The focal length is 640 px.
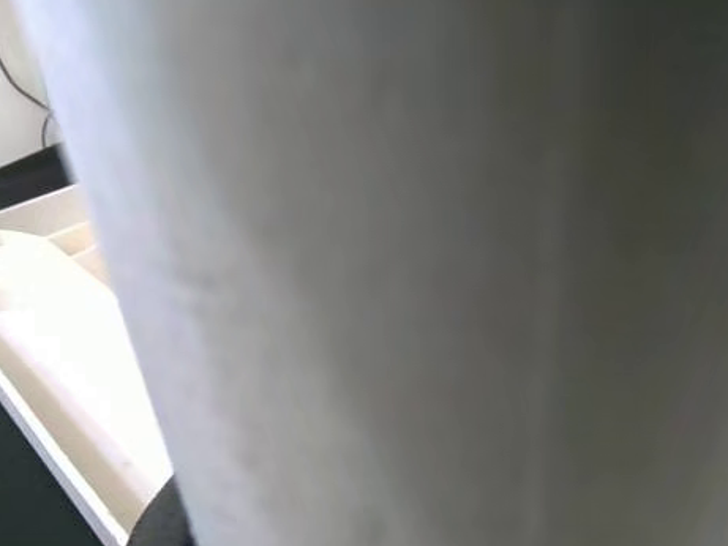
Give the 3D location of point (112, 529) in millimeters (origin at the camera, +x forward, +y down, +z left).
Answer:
(204, 82, 81)

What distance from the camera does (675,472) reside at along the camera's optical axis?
5.1 centimetres

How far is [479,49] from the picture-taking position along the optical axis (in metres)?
0.038

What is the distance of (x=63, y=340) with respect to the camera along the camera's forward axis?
12.03 inches

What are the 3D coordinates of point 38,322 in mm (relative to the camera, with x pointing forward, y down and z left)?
(320, 25, 163)

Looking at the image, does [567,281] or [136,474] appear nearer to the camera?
[567,281]

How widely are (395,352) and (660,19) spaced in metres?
0.027

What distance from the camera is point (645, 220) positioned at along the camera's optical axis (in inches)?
1.64

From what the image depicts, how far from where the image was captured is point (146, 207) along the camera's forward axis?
1.81 inches

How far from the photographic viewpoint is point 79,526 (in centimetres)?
22.6

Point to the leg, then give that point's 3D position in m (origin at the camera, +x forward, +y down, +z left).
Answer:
(457, 286), at (0.043, 0.001, -0.006)

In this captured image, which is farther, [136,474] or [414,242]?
[136,474]

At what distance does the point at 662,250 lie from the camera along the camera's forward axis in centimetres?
4.2

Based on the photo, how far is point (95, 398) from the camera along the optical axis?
0.884 ft

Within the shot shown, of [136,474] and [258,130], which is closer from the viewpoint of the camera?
[258,130]
